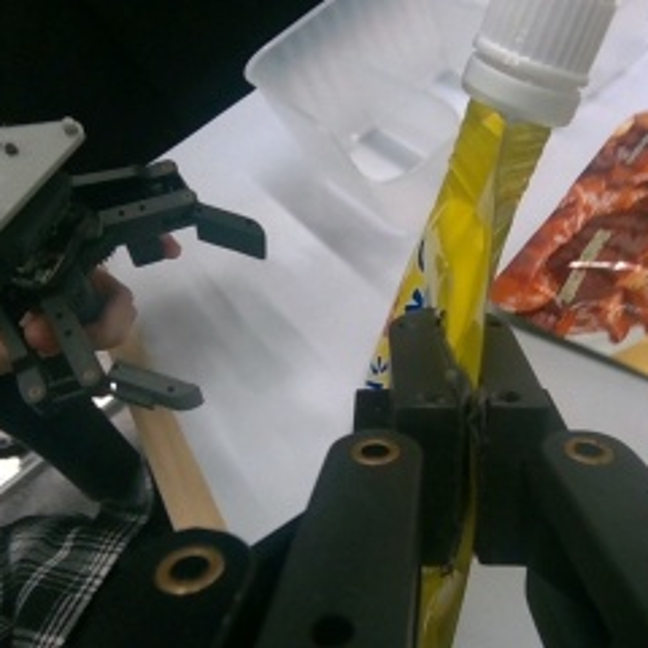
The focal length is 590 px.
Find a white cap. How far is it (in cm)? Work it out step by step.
Pixel: (538, 39)
Edge pixels: (482, 29), (587, 67)
Span in the image = √((587 - 482)² + (67 - 29)²) = 112 px
Real span ≈ 1.8 cm
Depth = focal length × real span / span in the image = 590 × 1.8 / 112 = 9.5 cm
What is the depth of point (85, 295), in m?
0.300
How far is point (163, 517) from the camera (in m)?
0.425
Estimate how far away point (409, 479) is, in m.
0.066
